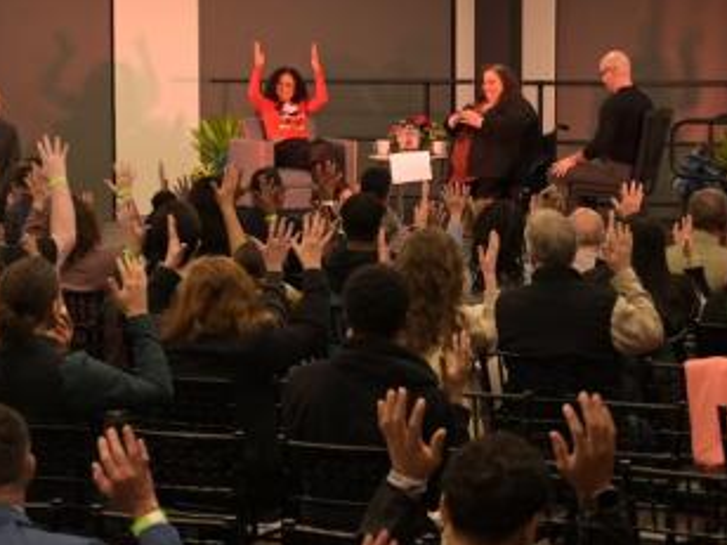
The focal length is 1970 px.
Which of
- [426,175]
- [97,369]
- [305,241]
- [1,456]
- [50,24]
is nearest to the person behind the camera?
[1,456]

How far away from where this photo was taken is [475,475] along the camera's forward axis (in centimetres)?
326

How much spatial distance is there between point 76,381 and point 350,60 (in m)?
12.3

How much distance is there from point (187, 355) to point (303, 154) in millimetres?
8277

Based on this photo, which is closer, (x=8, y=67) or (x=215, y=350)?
(x=215, y=350)

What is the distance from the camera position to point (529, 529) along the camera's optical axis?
3278mm

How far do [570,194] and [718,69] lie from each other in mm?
4112

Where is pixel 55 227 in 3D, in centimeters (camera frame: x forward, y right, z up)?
(785, -122, 18)

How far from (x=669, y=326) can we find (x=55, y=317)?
9.05ft

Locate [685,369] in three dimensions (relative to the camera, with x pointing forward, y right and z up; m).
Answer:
(6.17, 1.01, -0.30)

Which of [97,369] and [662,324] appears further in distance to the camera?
[662,324]

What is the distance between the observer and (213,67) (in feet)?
59.8

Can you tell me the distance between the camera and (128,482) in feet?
11.4

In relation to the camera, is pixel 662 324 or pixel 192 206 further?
pixel 192 206

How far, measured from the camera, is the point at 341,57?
17.6 metres

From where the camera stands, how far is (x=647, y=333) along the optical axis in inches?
257

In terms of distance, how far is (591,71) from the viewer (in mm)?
16635

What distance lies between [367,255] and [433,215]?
228cm

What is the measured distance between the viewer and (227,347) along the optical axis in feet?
19.8

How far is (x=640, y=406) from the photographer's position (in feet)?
17.6

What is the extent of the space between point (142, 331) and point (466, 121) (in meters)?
7.83

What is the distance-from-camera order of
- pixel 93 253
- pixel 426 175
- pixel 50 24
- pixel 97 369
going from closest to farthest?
pixel 97 369 < pixel 93 253 < pixel 426 175 < pixel 50 24

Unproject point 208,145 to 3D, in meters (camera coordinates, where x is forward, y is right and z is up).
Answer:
(16.64, -1.30, 1.07)
